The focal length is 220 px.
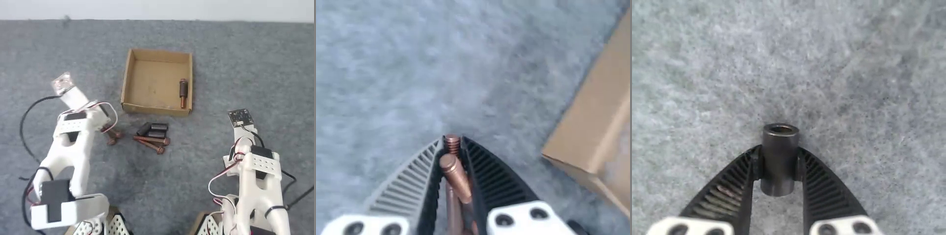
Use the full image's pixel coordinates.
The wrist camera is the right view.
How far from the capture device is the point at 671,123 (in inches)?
4.47

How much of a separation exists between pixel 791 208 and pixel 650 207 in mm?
81

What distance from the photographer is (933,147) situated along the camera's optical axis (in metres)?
0.125

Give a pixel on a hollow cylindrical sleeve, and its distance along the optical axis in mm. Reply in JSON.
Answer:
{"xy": [778, 164], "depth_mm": 108}

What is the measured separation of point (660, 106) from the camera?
4.35 inches

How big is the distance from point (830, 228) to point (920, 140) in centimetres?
8.0

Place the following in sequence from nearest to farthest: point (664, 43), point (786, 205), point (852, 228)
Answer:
1. point (852, 228)
2. point (664, 43)
3. point (786, 205)

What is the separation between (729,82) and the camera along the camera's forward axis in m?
0.109

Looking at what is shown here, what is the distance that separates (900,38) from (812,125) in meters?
0.061

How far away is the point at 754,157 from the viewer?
0.349ft

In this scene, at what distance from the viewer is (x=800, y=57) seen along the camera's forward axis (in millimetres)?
108

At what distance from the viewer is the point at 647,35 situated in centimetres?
10.1

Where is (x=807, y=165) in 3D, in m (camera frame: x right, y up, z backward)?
(0.007, -0.023, -0.107)

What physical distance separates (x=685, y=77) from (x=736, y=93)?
2.5 centimetres

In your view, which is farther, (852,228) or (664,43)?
(664,43)

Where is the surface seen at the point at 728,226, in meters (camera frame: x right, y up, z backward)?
(-0.022, -0.036, -0.073)

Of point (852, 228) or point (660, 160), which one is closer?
point (852, 228)

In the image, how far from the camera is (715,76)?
10.8cm
